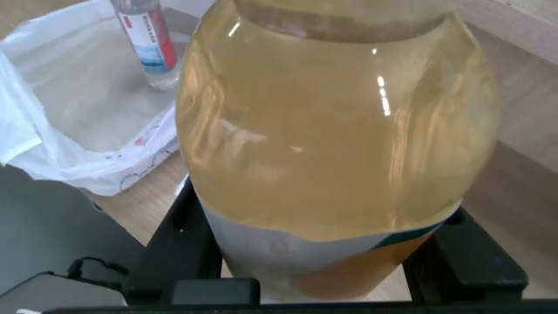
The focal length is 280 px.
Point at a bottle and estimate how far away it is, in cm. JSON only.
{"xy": [146, 20], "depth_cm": 37.1}
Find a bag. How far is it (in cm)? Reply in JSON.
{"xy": [88, 131], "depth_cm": 43.4}
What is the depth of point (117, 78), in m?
0.477
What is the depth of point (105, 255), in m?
0.900
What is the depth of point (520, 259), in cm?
37.3
